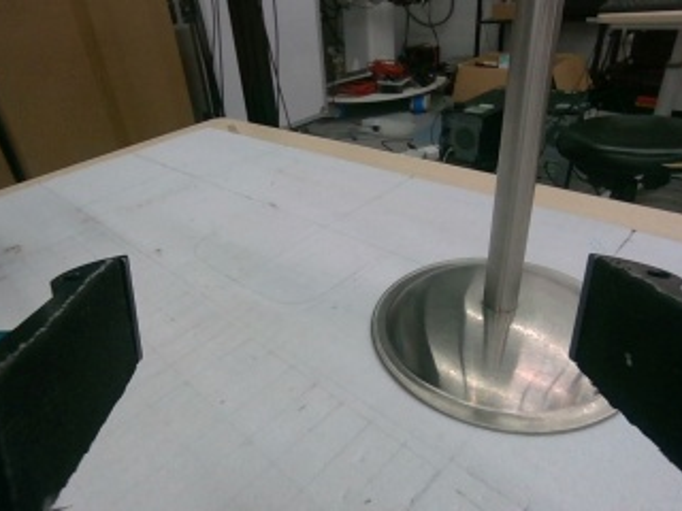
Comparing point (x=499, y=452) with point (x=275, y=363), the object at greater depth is point (x=275, y=363).
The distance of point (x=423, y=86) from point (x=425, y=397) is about 314 centimeters.
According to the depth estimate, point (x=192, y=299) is 33 centimeters from the camera.
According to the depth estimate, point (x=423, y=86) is 310 centimeters from the camera.
